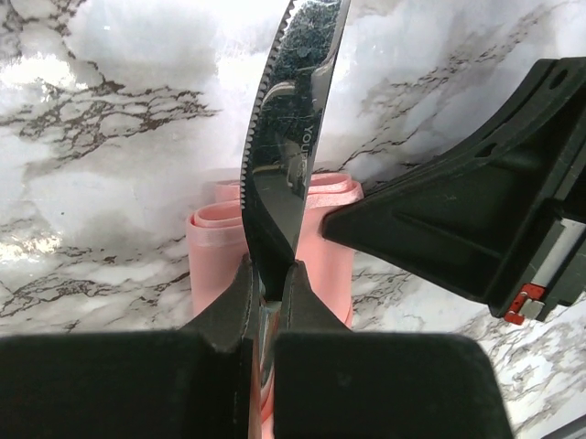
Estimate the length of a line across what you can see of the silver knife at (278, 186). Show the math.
Actual size: about 2.2 cm
Edges: (241, 179), (307, 193)
Apparent size = sqrt((307 - 241)^2 + (193 - 179)^2) = 67 px
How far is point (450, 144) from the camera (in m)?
0.21
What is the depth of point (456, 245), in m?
0.16
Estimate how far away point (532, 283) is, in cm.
14.0
